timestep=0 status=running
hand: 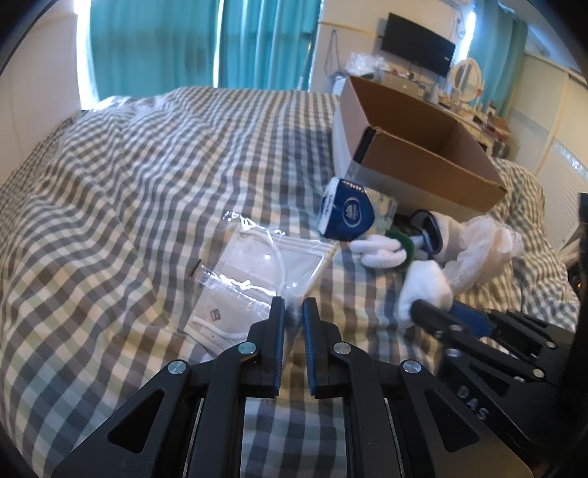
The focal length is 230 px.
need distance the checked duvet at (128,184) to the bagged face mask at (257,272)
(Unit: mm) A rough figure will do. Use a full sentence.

Between the checked duvet at (128,184) and the bagged face mask at (257,272), the distance is 202 millimetres.

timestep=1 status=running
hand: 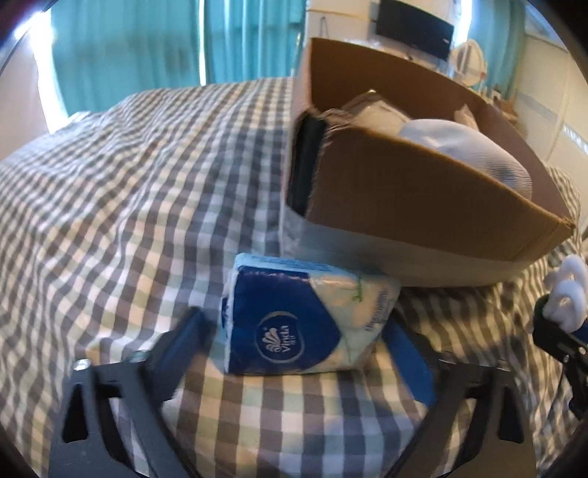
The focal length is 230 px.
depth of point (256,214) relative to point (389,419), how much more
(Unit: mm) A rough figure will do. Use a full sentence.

The additional distance from the camera to point (256,214), beyond point (389,419), is 81 millimetres.

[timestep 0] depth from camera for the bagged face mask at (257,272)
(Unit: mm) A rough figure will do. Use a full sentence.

The distance from the camera to the bagged face mask at (257,272) is 144 millimetres.

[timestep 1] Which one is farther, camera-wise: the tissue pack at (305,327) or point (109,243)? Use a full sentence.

Of the tissue pack at (305,327) and point (109,243), the camera is farther from point (109,243).

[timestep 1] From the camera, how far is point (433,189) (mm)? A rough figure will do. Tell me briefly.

In camera coordinates, point (433,189) has a depth of 61 millimetres.

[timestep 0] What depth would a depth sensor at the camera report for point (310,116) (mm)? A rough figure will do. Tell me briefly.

Looking through the camera, point (310,116) is about 363 millimetres away.

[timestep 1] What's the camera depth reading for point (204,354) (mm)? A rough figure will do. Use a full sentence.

Relative to the camera, point (204,354) sits at a depth of 94 millimetres.

